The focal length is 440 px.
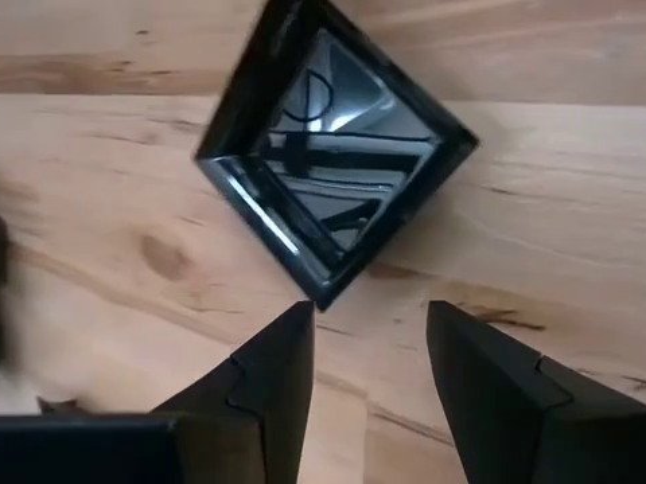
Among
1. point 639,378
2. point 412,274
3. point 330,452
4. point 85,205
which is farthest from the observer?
point 85,205

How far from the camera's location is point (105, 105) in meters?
0.18

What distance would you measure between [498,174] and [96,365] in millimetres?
248

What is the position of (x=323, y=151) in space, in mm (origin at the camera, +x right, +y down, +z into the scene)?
(0, -24, 116)

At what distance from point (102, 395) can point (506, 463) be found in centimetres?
25.9

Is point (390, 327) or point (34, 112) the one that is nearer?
point (390, 327)

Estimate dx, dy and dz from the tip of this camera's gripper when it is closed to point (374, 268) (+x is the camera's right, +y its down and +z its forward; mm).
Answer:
(2, -11, 19)

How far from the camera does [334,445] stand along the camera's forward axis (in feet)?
0.52

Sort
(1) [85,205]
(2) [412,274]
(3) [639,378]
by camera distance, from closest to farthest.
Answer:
(3) [639,378] → (2) [412,274] → (1) [85,205]

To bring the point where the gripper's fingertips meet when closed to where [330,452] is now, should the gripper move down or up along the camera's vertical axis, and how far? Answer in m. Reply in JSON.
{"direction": "down", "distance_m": 0.059}

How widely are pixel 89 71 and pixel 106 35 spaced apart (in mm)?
21

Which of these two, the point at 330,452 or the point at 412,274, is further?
the point at 330,452

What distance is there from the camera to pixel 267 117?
0.402 feet

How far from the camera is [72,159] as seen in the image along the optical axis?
0.21 metres

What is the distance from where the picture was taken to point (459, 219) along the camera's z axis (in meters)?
0.11

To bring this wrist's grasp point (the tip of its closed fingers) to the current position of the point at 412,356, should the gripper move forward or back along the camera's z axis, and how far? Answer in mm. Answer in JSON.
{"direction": "forward", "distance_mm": 19}

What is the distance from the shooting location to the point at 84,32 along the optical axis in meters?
0.18

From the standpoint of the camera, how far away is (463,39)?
98mm

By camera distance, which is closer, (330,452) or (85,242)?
(330,452)

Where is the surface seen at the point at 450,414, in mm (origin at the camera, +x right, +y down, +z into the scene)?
(26, 36, 89)

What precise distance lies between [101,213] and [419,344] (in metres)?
0.16

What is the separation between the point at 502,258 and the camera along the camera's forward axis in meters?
0.11

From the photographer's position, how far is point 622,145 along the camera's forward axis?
0.282ft

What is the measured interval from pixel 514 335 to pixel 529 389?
0.167ft

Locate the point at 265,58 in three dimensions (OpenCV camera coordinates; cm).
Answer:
(-1.5, -4.7, 11.2)

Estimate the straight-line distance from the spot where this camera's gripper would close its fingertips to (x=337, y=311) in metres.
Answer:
0.03

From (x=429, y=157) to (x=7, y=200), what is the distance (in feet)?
0.91
